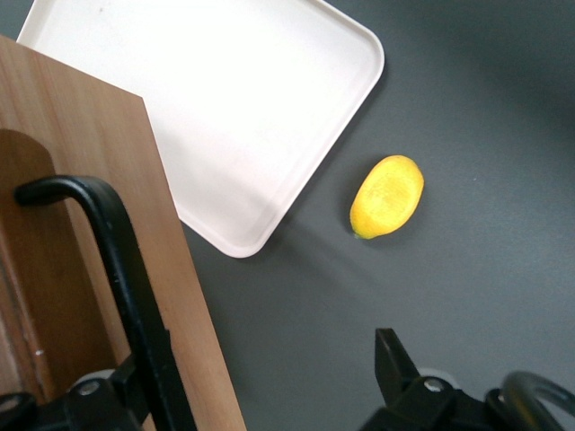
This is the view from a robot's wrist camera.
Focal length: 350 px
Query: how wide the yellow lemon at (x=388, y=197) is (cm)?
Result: About 5.4 cm
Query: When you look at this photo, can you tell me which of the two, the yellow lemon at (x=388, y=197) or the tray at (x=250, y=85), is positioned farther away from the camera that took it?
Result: The tray
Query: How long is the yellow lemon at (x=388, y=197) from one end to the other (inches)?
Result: About 3.4 in
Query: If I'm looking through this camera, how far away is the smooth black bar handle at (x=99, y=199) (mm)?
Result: About 110 mm
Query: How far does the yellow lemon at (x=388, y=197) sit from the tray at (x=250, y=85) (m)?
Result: About 0.187 m
